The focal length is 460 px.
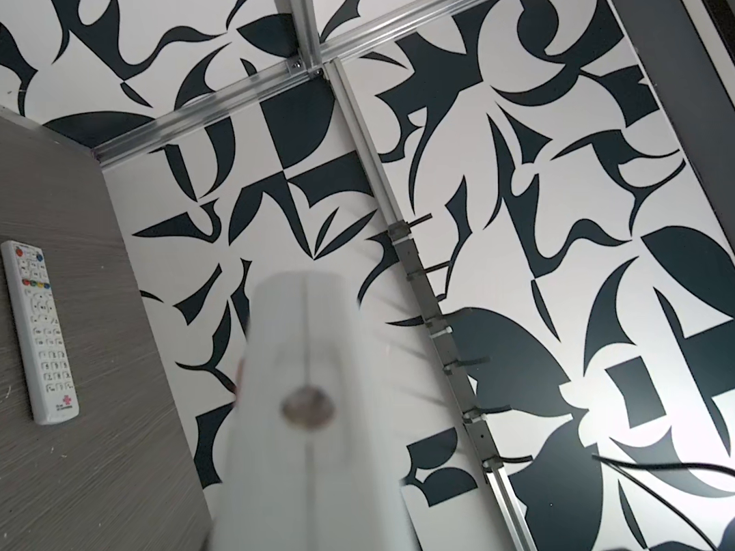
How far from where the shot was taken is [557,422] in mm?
829

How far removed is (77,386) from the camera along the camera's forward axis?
499mm

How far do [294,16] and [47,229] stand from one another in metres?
0.43

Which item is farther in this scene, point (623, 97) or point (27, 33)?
point (623, 97)

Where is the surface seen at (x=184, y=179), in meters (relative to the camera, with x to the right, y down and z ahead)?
(-0.340, -0.168, 0.798)

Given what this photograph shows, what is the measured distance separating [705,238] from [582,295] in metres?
0.22

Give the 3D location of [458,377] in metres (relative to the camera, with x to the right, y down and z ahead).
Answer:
(0.140, 0.151, 0.791)

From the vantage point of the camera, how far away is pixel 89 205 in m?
0.65

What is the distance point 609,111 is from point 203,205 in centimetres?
72.5

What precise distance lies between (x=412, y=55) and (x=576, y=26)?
0.930 feet

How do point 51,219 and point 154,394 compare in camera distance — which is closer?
point 51,219

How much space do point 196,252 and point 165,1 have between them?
1.322 feet

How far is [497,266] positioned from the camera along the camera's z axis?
82.5cm

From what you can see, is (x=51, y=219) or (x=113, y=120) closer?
(x=51, y=219)

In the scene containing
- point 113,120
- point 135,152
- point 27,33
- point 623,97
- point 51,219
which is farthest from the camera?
point 623,97

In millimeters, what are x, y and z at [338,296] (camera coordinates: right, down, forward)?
(-4, 2, 64)

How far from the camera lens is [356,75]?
81.3cm

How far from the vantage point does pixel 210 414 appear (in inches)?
31.62

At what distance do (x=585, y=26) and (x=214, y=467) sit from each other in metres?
0.97

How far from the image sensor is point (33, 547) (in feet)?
1.25

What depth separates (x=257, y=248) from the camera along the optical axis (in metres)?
0.81

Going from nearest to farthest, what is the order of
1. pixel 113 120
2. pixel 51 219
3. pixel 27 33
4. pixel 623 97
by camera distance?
pixel 27 33 → pixel 51 219 → pixel 113 120 → pixel 623 97

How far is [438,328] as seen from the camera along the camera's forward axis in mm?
785
